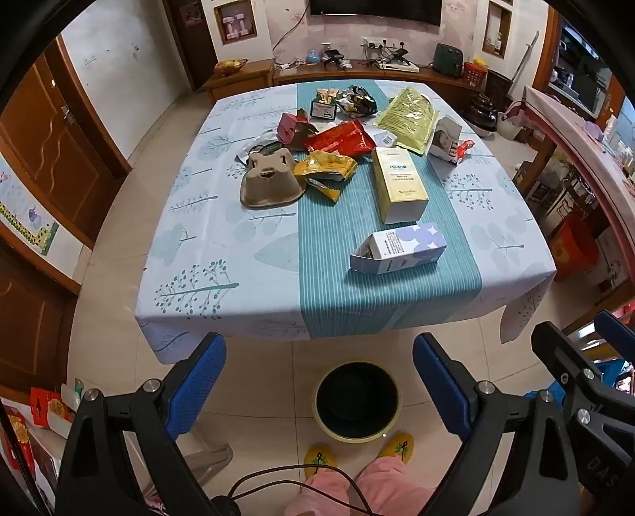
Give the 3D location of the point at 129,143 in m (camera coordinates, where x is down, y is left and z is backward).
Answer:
(-1.229, 1.836, -1.634)

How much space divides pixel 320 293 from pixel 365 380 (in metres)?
0.633

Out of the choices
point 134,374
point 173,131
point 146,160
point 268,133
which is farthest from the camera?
point 173,131

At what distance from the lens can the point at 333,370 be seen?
618 mm

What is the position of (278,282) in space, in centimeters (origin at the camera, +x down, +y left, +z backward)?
(1.5, 4.4, -28.1)

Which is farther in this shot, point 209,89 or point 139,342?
point 209,89

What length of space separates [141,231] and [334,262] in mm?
1508

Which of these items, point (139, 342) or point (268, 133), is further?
point (139, 342)

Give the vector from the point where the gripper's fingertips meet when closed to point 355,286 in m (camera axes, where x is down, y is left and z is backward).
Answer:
(-0.015, -0.044, -0.140)

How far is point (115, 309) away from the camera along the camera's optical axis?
1.010 metres

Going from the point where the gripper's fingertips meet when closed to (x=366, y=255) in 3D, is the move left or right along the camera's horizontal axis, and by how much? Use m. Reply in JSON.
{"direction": "right", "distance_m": 0.056}

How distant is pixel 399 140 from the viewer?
0.387 metres

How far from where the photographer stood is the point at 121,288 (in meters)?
1.072

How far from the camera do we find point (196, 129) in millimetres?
1796

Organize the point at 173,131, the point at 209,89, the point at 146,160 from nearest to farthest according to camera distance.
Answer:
1. the point at 209,89
2. the point at 146,160
3. the point at 173,131

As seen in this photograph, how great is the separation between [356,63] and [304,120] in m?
1.805

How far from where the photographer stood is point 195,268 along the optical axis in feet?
0.979

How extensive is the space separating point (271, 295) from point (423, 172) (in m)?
0.303

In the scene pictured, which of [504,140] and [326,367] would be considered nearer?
[326,367]

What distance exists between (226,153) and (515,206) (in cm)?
54.3

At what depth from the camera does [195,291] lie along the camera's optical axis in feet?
0.927

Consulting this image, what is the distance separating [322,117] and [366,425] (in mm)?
820

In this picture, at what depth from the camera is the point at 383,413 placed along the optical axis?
610 mm

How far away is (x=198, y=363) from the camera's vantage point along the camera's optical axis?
0.084m

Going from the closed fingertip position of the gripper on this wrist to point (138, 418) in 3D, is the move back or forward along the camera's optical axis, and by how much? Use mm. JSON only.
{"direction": "back", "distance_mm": 80}

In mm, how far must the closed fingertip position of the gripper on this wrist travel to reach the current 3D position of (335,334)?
226

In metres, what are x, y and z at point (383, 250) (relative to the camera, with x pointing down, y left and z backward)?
(-0.019, -0.070, -0.249)
